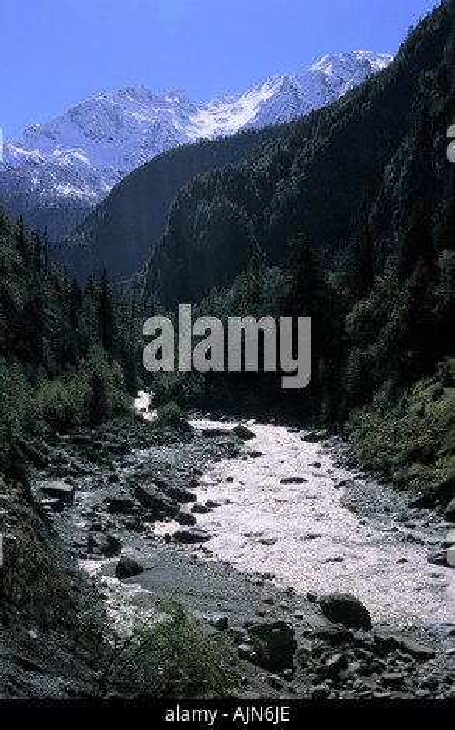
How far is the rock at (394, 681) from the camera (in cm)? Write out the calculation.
Edges: (380, 681), (404, 681)
Physical size: about 36.5 cm
Size in the image = 404 - 380 = 24 px
Focal length: about 540 px
Depth = focal length * physical size / size in the image = 540 * 36.5 / 24 = 821.2 cm
